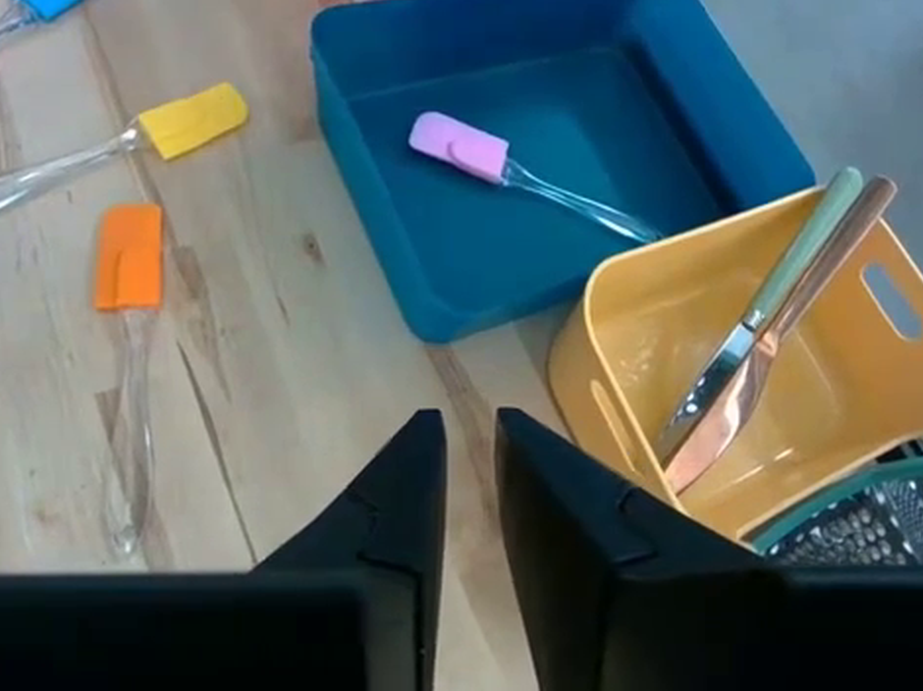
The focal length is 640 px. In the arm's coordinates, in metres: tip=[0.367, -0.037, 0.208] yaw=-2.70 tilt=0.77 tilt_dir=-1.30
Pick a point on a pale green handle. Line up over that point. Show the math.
Pale green handle: at (847, 181)
Where the gripper would land: (369, 544)
Gap right in the image ≈ 0.243 m
Gap up in the image ≈ 0.182 m
Image right, in the arm's axes = (cos(yaw), sin(yaw)) = (cos(-2.70), sin(-2.70)) = (-0.904, -0.427)
Image up, in the arm's axes = (-sin(yaw), cos(yaw)) = (0.427, -0.904)
Move = gap right × image right + gap up × image up = 0.243 × (-0.904, -0.427) + 0.182 × (0.427, -0.904) = (-0.142, -0.268) m
New position = tip + move = (0.367, -0.037) + (-0.142, -0.268) = (0.225, -0.305) m
Distance to move = √((-0.142)² + (-0.268)²) = 0.303 m
Lined up already (within 0.02 m)? 0.303 ≥ 0.02, so no
